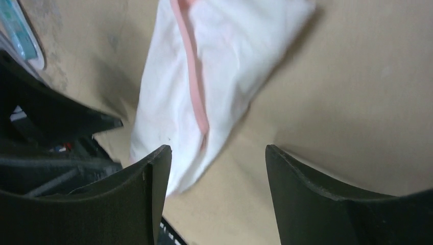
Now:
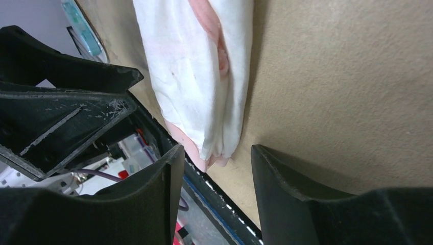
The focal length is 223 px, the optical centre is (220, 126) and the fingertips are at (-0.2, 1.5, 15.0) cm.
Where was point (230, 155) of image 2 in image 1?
[182, 191]
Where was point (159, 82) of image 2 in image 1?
[142, 138]
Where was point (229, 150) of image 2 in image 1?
[183, 188]
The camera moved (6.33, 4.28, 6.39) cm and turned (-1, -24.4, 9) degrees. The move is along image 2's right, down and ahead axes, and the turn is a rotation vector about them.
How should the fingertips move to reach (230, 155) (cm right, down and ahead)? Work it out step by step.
In image 1: (182, 191)
Lens distortion: small
Without the rotation = (182, 191) rotated by (1, 24.4, -9) degrees = (289, 186)
Shift in x = 289 − 230 = 59 px
Pixels from centre = 289 − 220 = 69 px
Depth = (focal length × move right − pixels from centre × move ahead) ÷ shift = (223 × 6.33 − 69 × 6.39) ÷ 59 = (1411.59 − 440.91) ÷ 59 = 970.68 ÷ 59 = 16.5 cm
Right of the camera = (x − centre x) × depth ÷ focal length = (230 − 220) × 16.5 ÷ 223 = 0.7 cm
Down from the camera = (y − centre y) × depth ÷ focal length = (155 − 126) × 16.5 ÷ 223 = 2.1 cm
Offset = (right, down, depth) − fingertips = (0.7, 2.1, 16.5) − (-0.2, 1.5, 15.0) = (0.9, 0.6, 1.5) cm
Between the fingers? maybe
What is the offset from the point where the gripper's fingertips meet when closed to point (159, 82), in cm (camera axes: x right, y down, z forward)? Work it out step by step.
In image 1: (142, 138)
Lens distortion: small
Without the rotation = (142, 138) rotated by (1, 24.4, -9) degrees = (242, 138)
Shift in x = 242 − 159 = 83 px
Pixels from centre = 242 − 220 = 22 px
Depth = (focal length × move right − pixels from centre × move ahead) ÷ shift = (223 × 6.33 − 22 × 6.39) ÷ 83 = (1411.59 − 140.58) ÷ 83 = 1271.01 ÷ 83 = 15.3 cm
Right of the camera = (x − centre x) × depth ÷ focal length = (159 − 220) × 15.3 ÷ 223 = -4.2 cm
Down from the camera = (y − centre y) × depth ÷ focal length = (82 − 126) × 15.3 ÷ 223 = -3.0 cm
Offset = (right, down, depth) − fingertips = (-4.2, -3.0, 15.3) − (-0.2, 1.5, 15.0) = (-4.0, -4.5, 0.3) cm
Between the fingers? no
